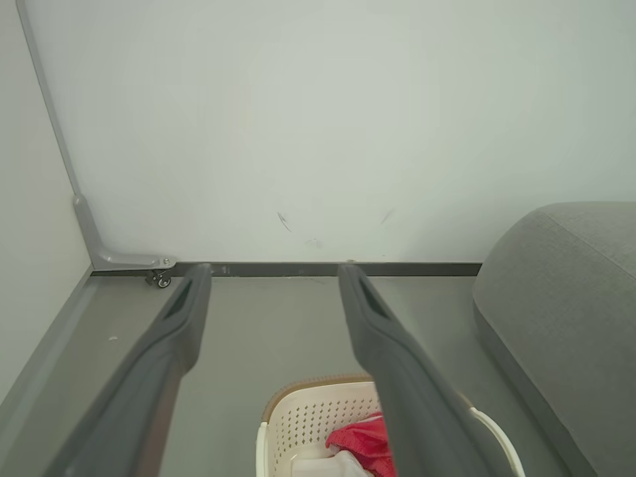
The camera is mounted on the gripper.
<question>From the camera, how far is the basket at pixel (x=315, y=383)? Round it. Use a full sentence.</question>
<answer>The basket at pixel (x=315, y=383) lies at roughly 0.47 meters from the camera.</answer>
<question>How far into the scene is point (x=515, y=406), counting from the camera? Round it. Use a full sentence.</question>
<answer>Point (x=515, y=406) lies at roughly 0.66 meters from the camera.</answer>
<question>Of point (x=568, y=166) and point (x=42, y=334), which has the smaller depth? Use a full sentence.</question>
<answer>Of the two, point (x=568, y=166) and point (x=42, y=334), the one nearest the camera is point (x=42, y=334).</answer>
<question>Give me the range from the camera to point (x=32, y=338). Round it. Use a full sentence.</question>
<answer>Relative to the camera, point (x=32, y=338) sits at a depth of 0.54 meters.</answer>
